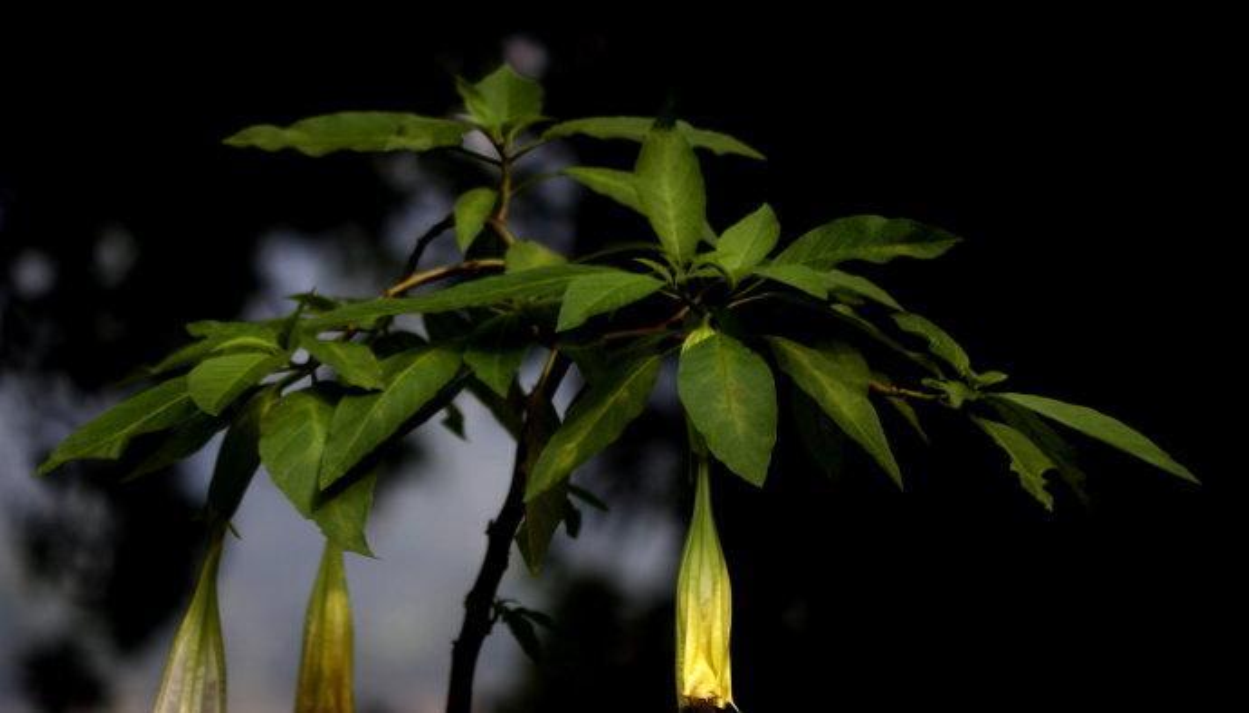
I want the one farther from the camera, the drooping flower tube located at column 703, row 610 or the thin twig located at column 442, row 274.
The thin twig.

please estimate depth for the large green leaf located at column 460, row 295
1.31 metres.

